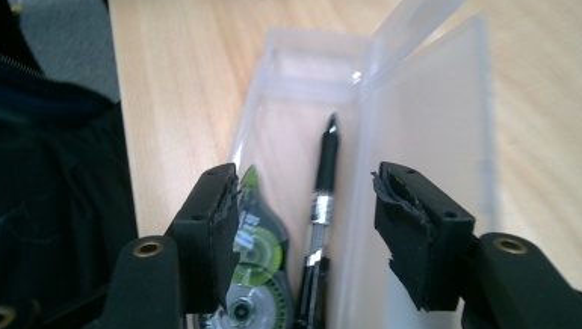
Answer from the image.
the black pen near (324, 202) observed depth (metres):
0.190
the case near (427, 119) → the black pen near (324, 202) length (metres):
0.090
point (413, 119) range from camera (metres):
0.216
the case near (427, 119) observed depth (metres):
0.216
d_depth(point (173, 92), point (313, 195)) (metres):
0.037
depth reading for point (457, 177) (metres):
0.198
